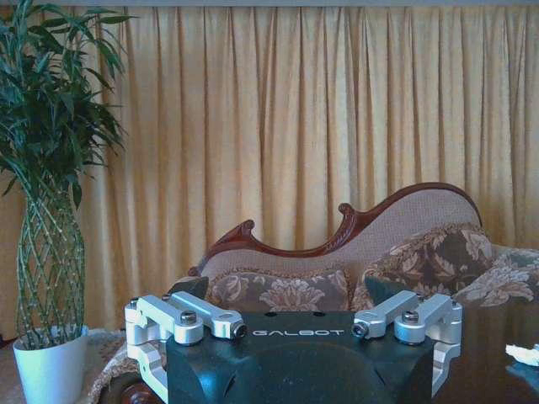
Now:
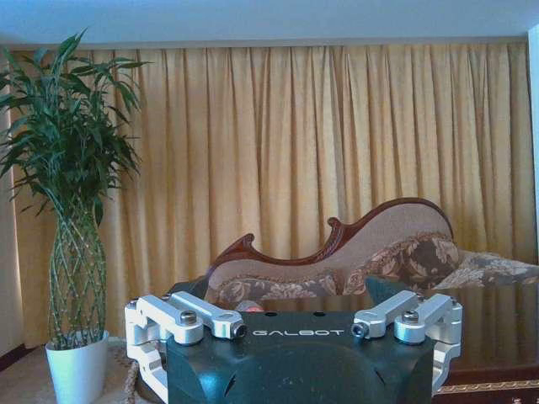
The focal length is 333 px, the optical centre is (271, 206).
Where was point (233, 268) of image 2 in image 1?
[229, 260]
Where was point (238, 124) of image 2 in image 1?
[239, 95]
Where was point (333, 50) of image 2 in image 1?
[350, 11]
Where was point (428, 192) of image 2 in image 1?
[451, 177]
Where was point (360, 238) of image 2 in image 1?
[375, 228]
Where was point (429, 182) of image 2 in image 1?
[453, 165]
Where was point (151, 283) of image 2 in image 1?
[140, 272]
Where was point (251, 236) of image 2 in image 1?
[251, 222]
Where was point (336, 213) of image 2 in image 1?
[348, 199]
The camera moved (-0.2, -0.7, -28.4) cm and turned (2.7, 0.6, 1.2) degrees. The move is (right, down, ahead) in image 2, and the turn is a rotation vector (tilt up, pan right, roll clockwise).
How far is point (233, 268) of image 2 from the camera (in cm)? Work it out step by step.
Same point in image 1: (229, 260)
Lens distortion: small
With the camera's turn undone = (229, 260) rotated by (-2.7, -0.6, -1.2) degrees = (226, 277)
Parallax in y = 277 - 268 = 9 px, too small to triangulate
Estimated depth ~ 207.5 cm
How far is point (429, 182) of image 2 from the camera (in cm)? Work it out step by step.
Same point in image 1: (453, 165)
Lens distortion: small
With the camera's turn undone = (453, 165) rotated by (-2.7, -0.6, -1.2) degrees = (447, 177)
Parallax in x = 447 - 429 = 18 px
Pixels from centre = 447 - 271 = 176 px
Depth = (focal length * move right - pixels from centre * move ahead) / parallax = (333 * (-0.2) - 176 * (-28.4)) / 18 = (-66.6 - (-4998.4)) / 18 = 4931.8 / 18 = 274.0 cm
